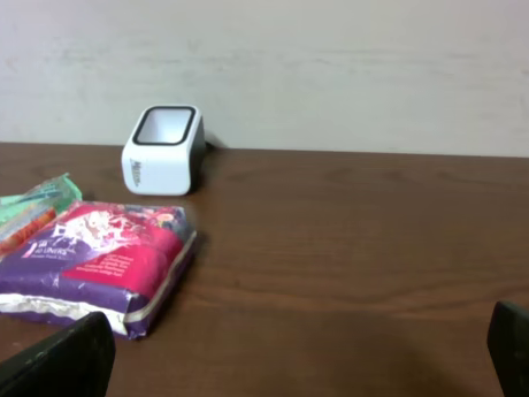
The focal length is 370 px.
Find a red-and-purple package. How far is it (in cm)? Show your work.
Pixel: (101, 262)
Opposite edges: (18, 248), (179, 277)
Apparent size = √((179 − 18)² + (277 − 248)²) = 164 px
True size ≈ 13.2 cm
Depth = focal length × true size ÷ apparent size = 370 × 13.2 ÷ 164 = 29.8 cm
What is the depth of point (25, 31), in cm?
54.9
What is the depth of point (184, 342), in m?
0.293
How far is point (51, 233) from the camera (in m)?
0.315
